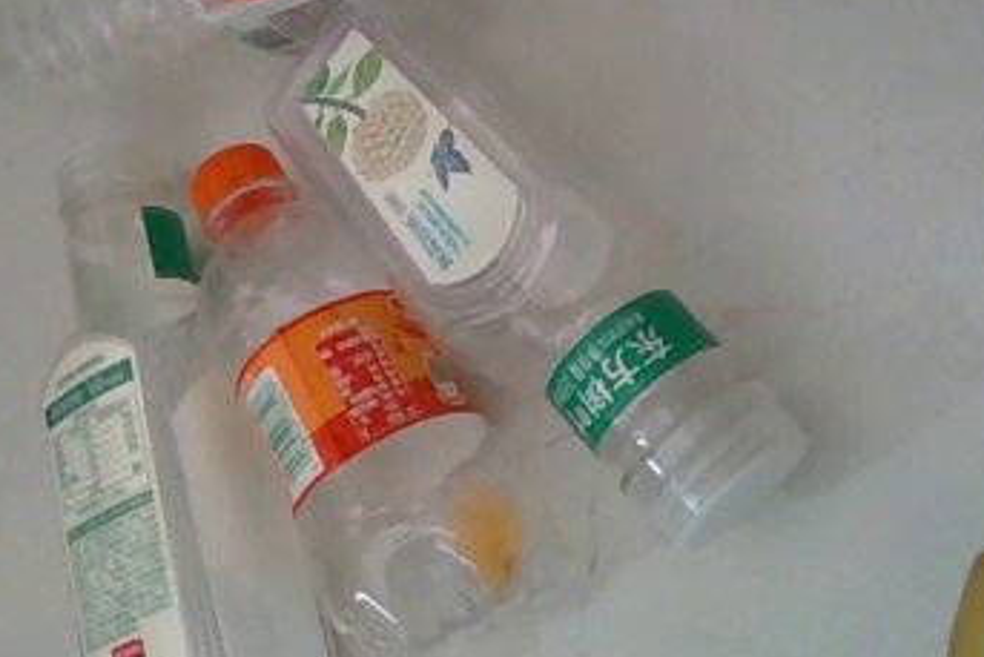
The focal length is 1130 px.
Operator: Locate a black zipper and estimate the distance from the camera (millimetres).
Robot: I can't answer that: there isn't a black zipper in the photo.
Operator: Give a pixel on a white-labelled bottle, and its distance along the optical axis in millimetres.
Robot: (121, 601), 307 mm
